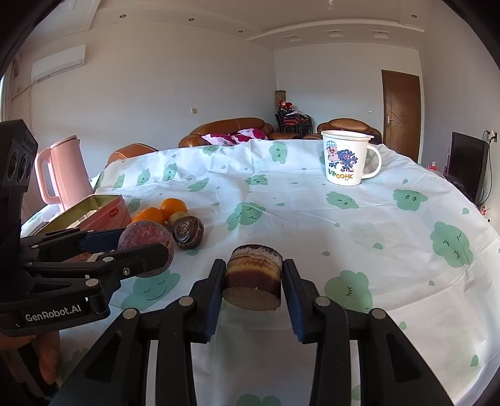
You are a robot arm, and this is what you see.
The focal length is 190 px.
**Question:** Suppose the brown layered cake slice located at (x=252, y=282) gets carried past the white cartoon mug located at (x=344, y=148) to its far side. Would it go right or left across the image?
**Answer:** Right

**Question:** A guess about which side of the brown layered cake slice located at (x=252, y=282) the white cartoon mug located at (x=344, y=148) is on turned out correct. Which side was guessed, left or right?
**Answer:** Right

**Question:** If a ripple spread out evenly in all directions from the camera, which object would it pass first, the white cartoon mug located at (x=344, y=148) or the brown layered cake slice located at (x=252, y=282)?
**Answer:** The brown layered cake slice

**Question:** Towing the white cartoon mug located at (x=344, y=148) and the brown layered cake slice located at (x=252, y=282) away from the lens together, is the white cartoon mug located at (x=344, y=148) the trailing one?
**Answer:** No

